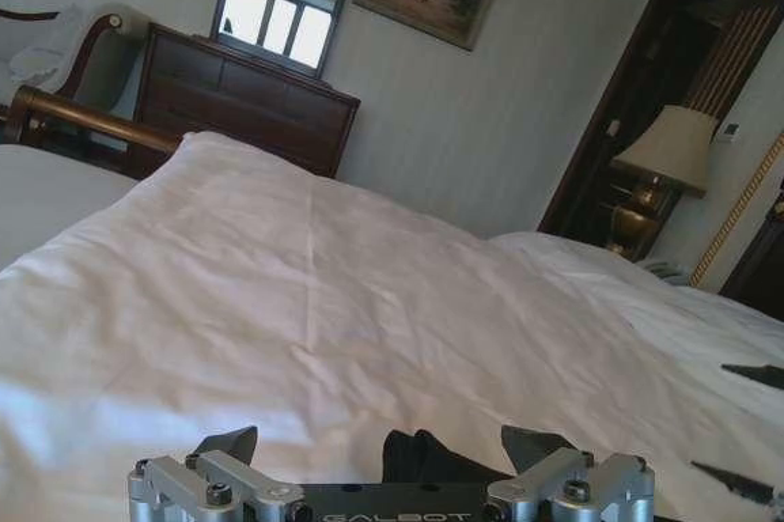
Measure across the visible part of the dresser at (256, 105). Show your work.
Actual size ≈ 113.3 cm
Opposite edges: (143, 72), (349, 133)
Apparent size = sqrt((349 - 143)^2 + (133 - 72)^2) = 215 px
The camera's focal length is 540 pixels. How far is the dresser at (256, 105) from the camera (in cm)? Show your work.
Depth = focal length * actual size / apparent size = 540 * 113.3 / 215 = 284.6 cm
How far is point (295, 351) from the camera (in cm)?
50.0
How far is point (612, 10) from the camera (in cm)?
337.0
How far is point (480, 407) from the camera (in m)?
0.570
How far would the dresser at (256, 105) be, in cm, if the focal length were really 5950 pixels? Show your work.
Depth = focal length * actual size / apparent size = 5950 * 113.3 / 215 = 3135.5 cm
